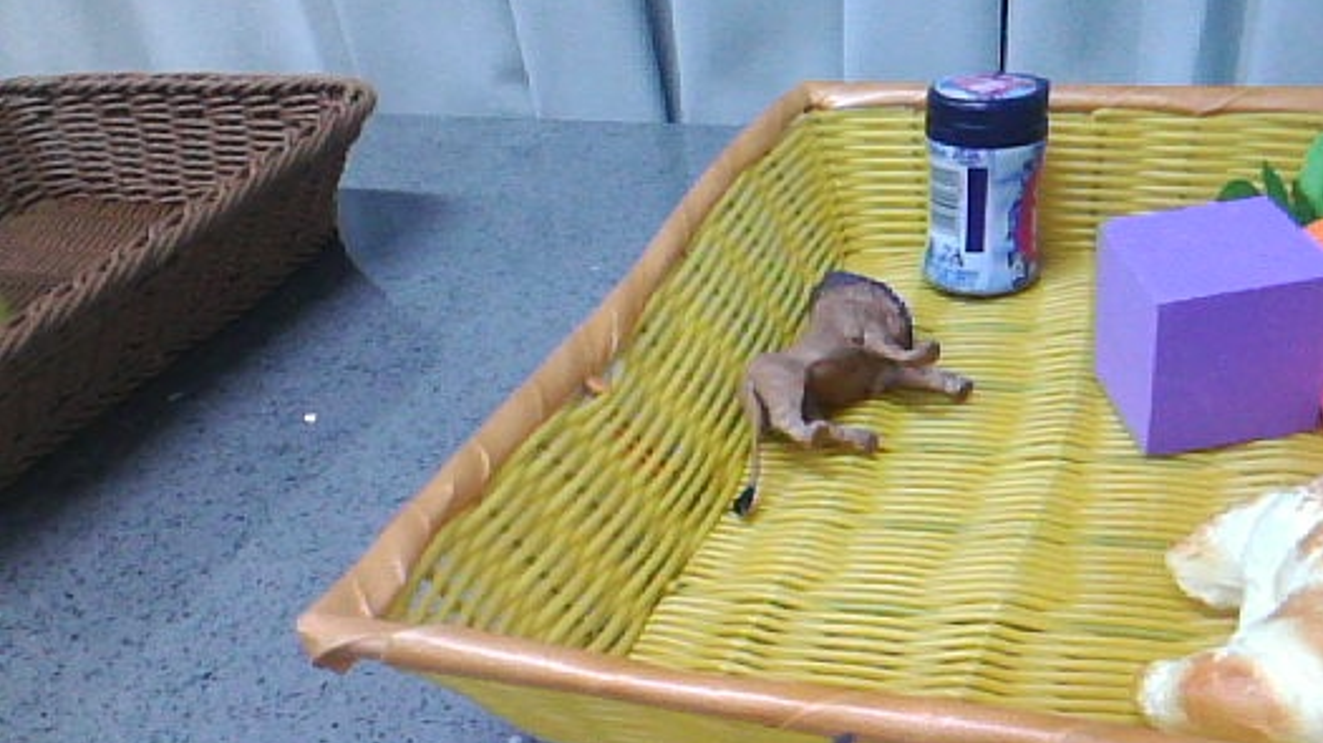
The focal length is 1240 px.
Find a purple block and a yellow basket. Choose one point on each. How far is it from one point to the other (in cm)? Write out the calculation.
Purple block: pixel (1215, 295), depth ≈ 38.2 cm
Yellow basket: pixel (951, 598), depth ≈ 36.2 cm
Difference in the image plane ≈ 12.4 cm
Depth difference = 38.2 − 36.2 = 2.0 cm
Total distance = √(difference in the image plane² + depth difference²) = √(12.4² + 2.0²) = 12.6 cm
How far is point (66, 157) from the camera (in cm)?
64.9
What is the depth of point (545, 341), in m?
0.53
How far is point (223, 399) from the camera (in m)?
0.51
